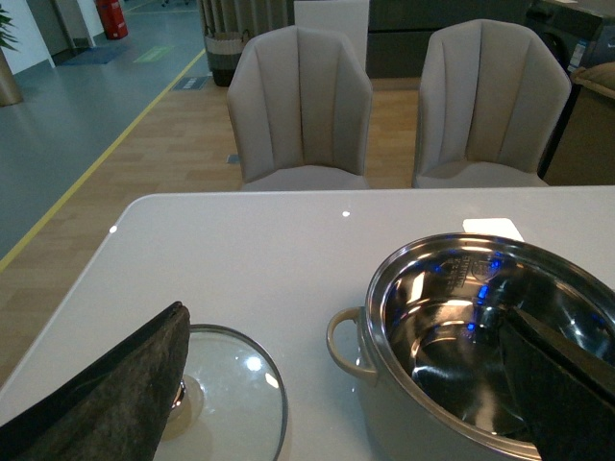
the pot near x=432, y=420 above/below tool axis (wrist cam)	0.183 meters down.
depth to the pot	0.275 meters.
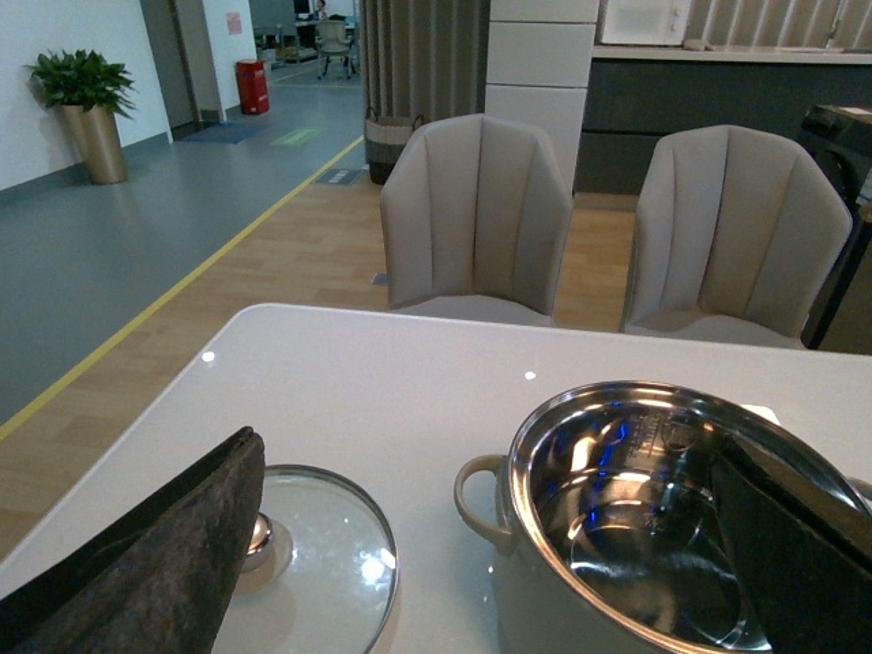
the pot near x=613, y=564 above/below tool axis (wrist cam)	0.307 meters down.
depth to the pot near x=613, y=564	0.435 meters.
